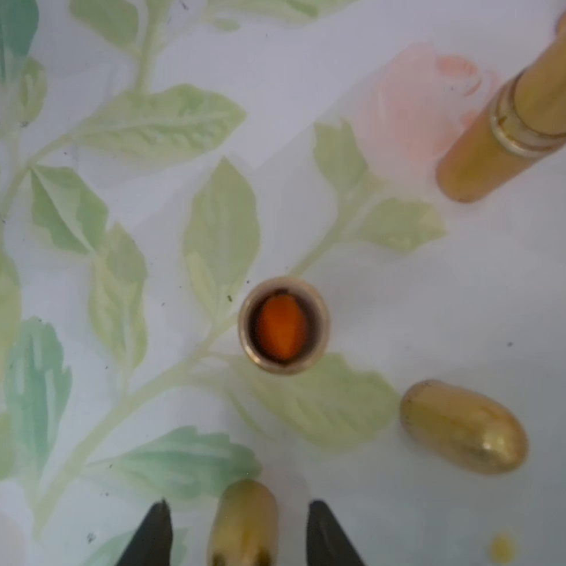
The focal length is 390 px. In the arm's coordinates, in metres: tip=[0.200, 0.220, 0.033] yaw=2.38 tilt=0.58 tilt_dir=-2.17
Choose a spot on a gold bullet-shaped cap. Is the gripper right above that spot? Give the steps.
Gold bullet-shaped cap: pixel (242, 541)
Going straight down, the gripper lands at: (242, 506)
Offset right in the image ≈ 0.001 m
Offset up in the image ≈ -0.006 m
Image right, in the arm's axes = (cos(yaw), sin(yaw)) = (cos(2.38), sin(2.38)) = (-0.724, 0.690)
Image up, in the arm's axes = (-sin(yaw), cos(yaw)) = (-0.690, -0.724)
Move = offset right · image right + offset up · image up = 0.001 · (-0.724, 0.690) + (-0.006) · (-0.690, -0.724) = (0.003, 0.005) m
Goal = tip + move = (0.200, 0.220) + (0.003, 0.005) = (0.203, 0.225) m
Distance to move = √(0.003² + 0.005²) = 0.006 m
Lined up (within 0.02 m)? 0.006 < 0.02, so yes
